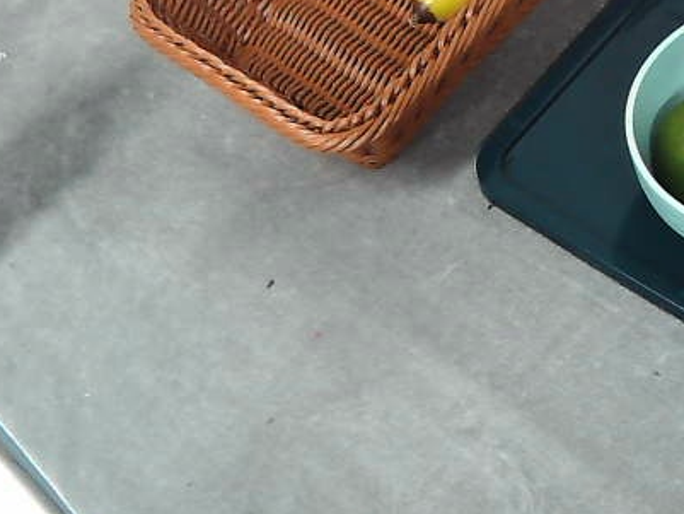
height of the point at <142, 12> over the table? 2.4 in
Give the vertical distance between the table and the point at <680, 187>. 1.4 in
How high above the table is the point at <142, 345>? 0.0 in
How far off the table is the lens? 13.3 in
